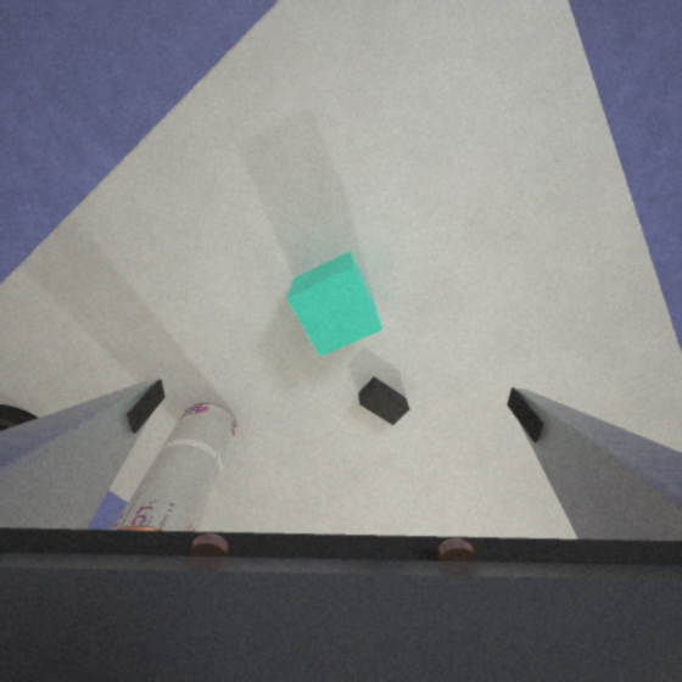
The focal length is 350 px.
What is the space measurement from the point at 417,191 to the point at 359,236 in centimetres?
5.2

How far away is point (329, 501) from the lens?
39.4 centimetres

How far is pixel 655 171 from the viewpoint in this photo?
1.027 meters

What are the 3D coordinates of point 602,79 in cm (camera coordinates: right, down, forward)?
(69.9, -69.9, 92.6)

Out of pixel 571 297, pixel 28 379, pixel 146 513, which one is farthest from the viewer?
pixel 28 379

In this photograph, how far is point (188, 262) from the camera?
27.1cm

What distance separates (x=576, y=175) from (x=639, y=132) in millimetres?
1106

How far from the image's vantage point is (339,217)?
0.258 meters

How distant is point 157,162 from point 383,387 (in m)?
0.245

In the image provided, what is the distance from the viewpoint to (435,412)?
340 mm

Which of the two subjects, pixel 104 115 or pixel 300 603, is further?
pixel 104 115

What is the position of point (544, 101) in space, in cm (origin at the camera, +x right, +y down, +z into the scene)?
(13.5, -15.8, 22.8)

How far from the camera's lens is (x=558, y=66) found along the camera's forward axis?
220 mm

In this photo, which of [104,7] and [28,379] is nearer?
[28,379]

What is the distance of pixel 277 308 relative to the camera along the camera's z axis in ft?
0.949

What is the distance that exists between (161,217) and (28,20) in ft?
3.660

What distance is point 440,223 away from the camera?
0.261 metres

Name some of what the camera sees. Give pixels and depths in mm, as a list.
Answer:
- block (334, 305): 236 mm
- can (183, 473): 253 mm
